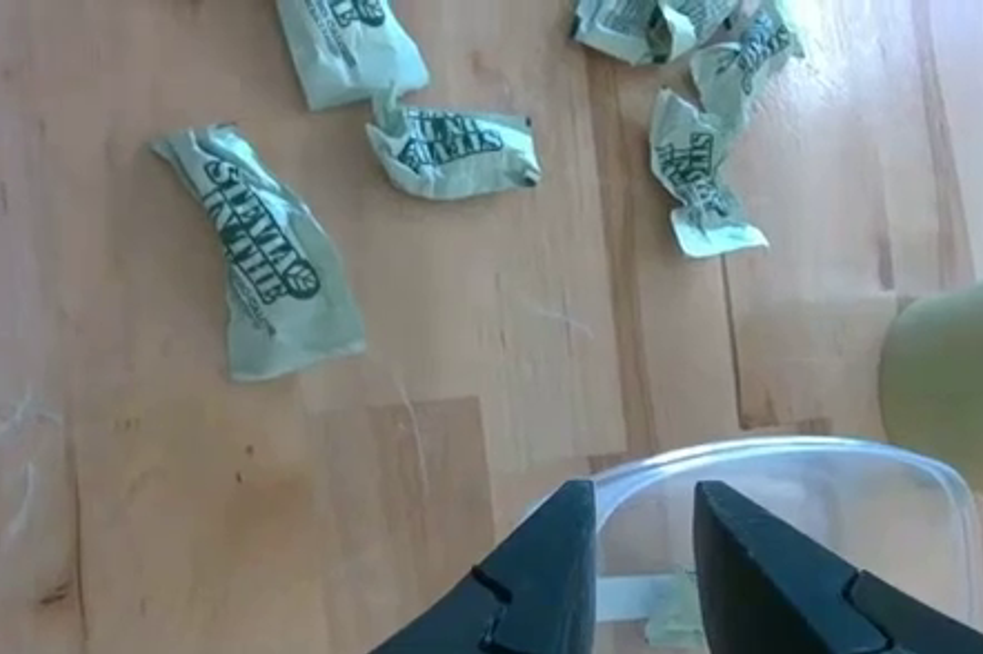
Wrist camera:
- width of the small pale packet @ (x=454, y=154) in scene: 2.3 centimeters
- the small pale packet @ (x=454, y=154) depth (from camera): 17.9 centimeters
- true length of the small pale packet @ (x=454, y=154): 4.3 centimeters
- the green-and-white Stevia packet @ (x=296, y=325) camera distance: 15.7 centimeters
